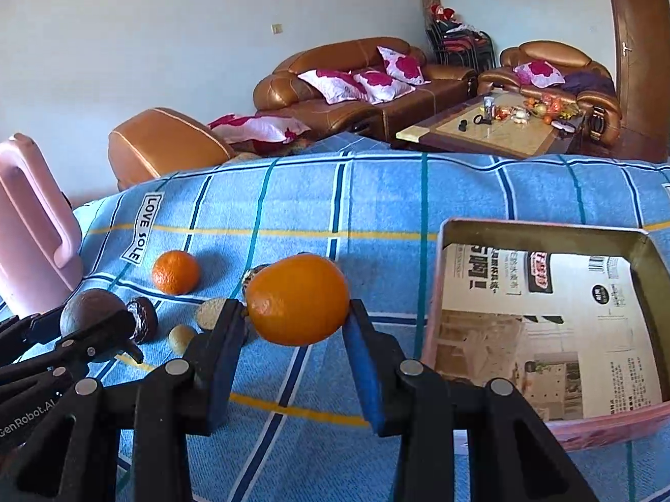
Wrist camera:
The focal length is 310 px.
Question: Let's figure out how wide the orange near [297, 299] is. Measure in centimeters. Leave out the unit.
Answer: 3.7

Question: How far is the orange near [297, 299] from where the picture was taken, in centimeters? Leave out the unit.
Answer: 10.2

